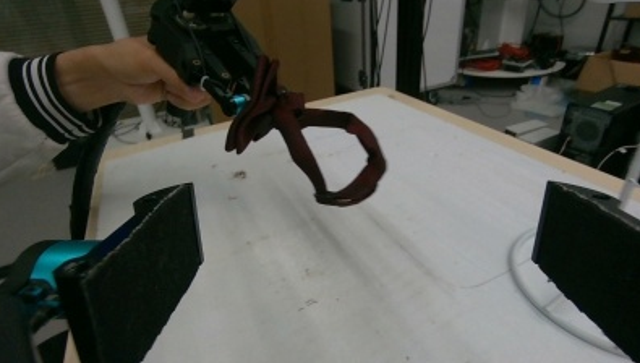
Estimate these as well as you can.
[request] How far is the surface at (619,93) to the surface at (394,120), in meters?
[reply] 1.444 meters
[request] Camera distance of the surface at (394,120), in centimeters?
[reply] 58.9 centimeters
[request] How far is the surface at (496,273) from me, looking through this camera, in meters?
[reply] 0.288 meters
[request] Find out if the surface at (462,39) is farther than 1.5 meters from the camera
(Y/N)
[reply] Y
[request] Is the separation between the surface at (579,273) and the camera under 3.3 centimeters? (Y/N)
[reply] N
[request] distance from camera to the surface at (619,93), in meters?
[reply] 1.437 meters
